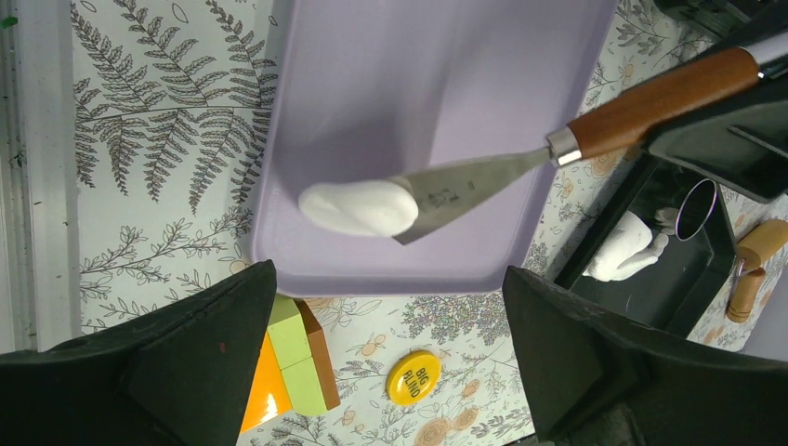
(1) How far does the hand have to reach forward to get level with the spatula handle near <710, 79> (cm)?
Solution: 7.9 centimetres
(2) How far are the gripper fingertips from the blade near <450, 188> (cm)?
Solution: 6.5 centimetres
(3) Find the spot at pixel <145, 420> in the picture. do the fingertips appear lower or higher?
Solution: higher
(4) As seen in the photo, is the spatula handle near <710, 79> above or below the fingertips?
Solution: above
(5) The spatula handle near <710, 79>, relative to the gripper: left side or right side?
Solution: right
